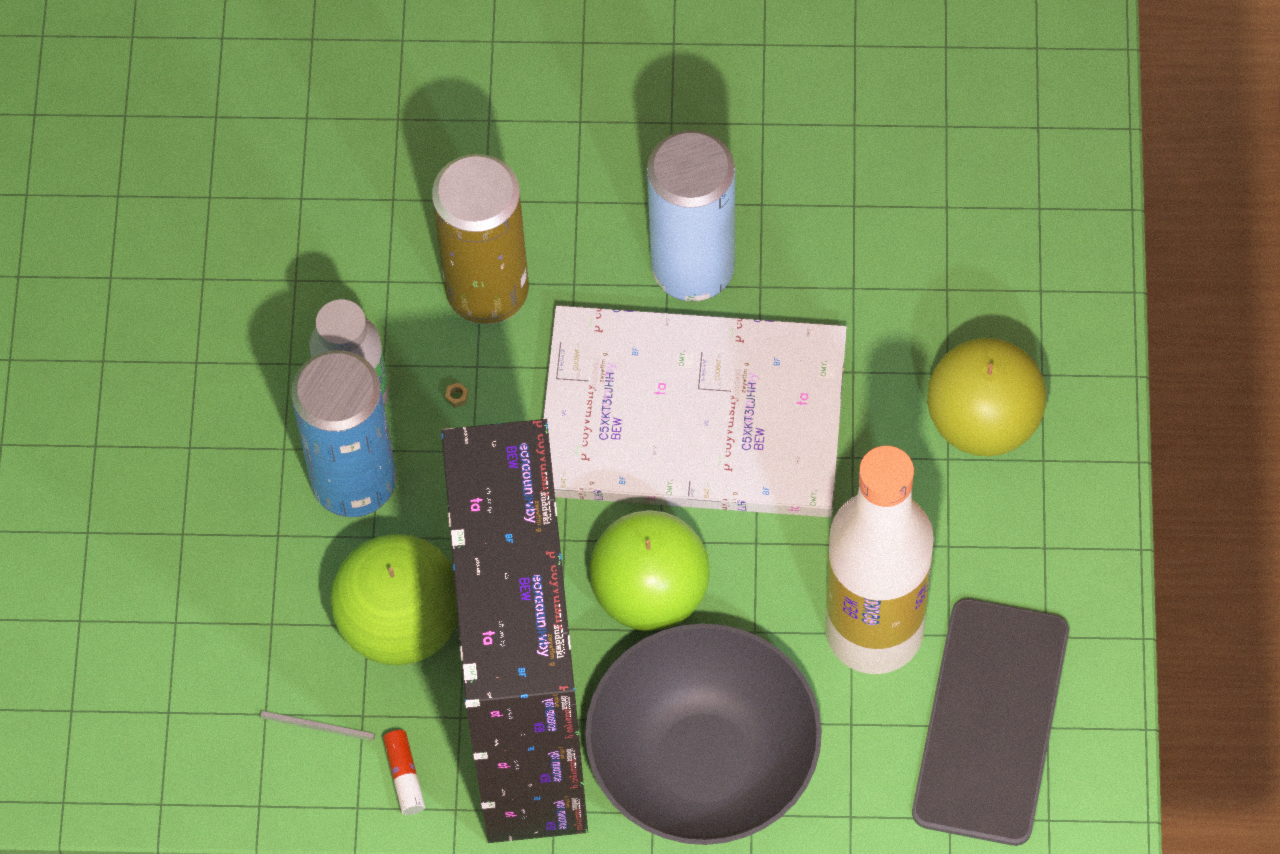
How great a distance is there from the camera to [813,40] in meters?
2.735

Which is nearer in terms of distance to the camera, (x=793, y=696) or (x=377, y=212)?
(x=793, y=696)

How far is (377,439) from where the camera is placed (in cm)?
251.8

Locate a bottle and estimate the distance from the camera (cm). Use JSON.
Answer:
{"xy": [879, 568], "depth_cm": 241.1}

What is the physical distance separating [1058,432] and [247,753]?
539 mm

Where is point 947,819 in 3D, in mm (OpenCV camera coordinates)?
(183, 233, 2496)

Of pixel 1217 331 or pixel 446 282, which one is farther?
pixel 1217 331

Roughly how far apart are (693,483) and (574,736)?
0.905 feet

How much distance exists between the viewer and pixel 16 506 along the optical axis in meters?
2.605

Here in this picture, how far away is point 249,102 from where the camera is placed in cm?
272.4

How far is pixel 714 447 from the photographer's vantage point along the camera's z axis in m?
2.597

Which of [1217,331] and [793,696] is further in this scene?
[1217,331]

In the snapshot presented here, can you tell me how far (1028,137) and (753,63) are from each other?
0.607ft

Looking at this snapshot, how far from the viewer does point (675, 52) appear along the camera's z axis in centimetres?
273.3

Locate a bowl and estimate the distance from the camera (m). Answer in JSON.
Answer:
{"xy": [703, 734], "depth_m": 2.527}

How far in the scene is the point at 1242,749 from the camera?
3.376 meters

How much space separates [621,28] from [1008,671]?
51.4 centimetres

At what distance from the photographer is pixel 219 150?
2709 mm

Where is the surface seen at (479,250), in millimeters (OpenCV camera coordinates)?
(-98, -107, 2556)
